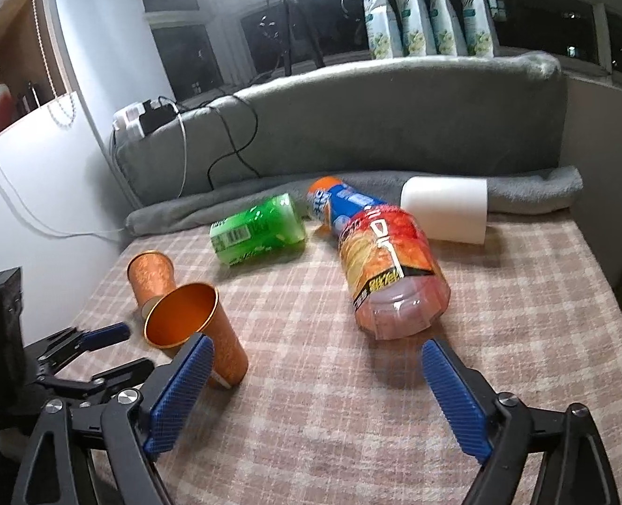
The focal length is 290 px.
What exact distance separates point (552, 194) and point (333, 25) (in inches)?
41.33

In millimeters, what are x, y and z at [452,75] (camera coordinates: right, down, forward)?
(182, -232, 291)

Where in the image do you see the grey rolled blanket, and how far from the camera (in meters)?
(534,189), 0.290 meters

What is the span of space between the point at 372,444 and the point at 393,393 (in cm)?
4.6

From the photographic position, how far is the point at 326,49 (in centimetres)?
96.9

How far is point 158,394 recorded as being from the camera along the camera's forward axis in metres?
0.071

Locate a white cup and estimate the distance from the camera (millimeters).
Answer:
[445, 208], 283 millimeters

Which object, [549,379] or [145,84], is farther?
[145,84]

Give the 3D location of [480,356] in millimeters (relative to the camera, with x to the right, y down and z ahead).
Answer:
(143, 87, 203)

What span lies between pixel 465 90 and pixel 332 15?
0.920 meters

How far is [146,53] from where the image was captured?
0.591 m

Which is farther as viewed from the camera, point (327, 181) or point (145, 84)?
point (145, 84)

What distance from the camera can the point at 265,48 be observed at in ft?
3.290

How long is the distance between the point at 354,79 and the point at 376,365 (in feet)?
1.138

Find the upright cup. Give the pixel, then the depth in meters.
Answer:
[150, 276], 0.331 meters

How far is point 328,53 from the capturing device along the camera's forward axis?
977 mm

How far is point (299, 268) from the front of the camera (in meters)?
0.358

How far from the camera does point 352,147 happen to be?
0.404 metres

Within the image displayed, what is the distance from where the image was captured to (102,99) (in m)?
0.499

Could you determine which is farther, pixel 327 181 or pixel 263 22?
pixel 263 22
